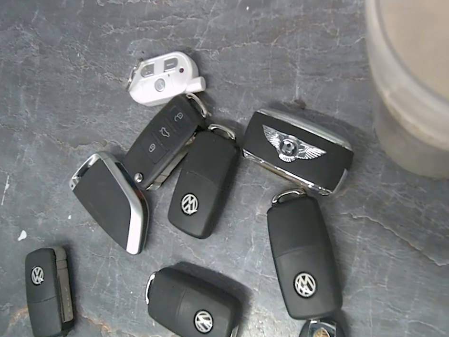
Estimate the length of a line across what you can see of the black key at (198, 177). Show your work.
Physical size: about 3.5 cm
Opposite edges: (180, 172), (229, 188)
Apparent size = sqrt((229 - 180)^2 + (188 - 172)^2) = 52 px
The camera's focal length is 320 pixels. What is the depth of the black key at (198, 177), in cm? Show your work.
Distance from the camera = focal length * physical size / apparent size = 320 * 3.5 / 52 = 21.5 cm
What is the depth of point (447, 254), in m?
0.172
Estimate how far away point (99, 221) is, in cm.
23.4
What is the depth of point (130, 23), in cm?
25.5
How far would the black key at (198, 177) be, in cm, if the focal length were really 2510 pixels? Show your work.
Distance from the camera = focal length * physical size / apparent size = 2510 * 3.5 / 52 = 168.9 cm
